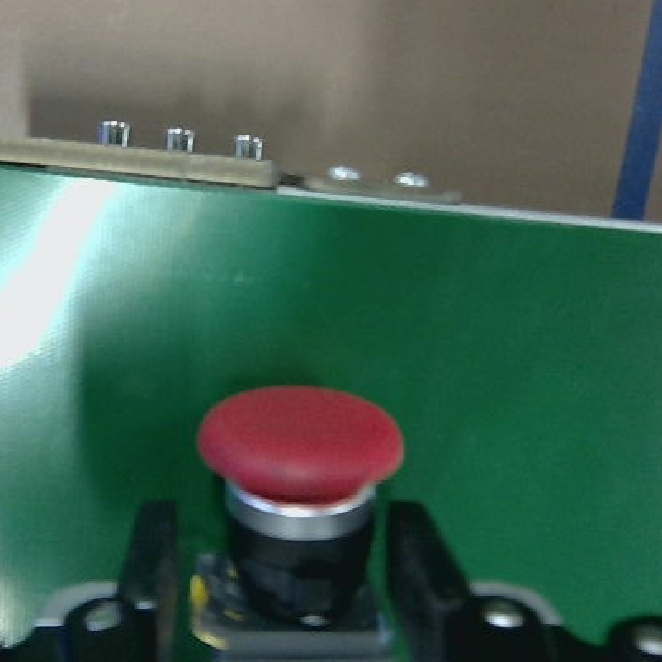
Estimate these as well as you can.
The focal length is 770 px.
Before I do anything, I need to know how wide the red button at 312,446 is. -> 0.04 meters.
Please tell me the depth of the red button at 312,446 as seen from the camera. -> 0.14 meters.
